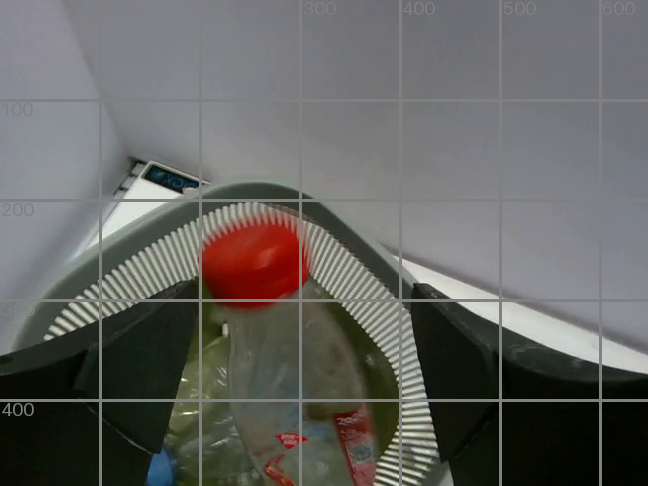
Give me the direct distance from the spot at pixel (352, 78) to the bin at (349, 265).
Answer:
around 19.9cm
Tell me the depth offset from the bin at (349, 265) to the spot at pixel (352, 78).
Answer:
around 7.8cm
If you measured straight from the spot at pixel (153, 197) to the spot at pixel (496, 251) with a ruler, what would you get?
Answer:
around 53.0cm
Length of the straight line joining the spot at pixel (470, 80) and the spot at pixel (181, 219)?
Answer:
around 27.9cm
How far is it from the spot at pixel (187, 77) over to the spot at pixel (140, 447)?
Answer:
around 45.2cm
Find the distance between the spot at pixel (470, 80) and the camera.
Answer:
around 35.7cm
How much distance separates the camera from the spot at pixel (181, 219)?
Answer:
around 29.7cm
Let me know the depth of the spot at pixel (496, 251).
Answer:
around 55.5cm
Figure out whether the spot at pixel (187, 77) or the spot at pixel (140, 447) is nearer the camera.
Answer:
the spot at pixel (140, 447)
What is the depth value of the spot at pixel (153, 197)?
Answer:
around 64.0cm
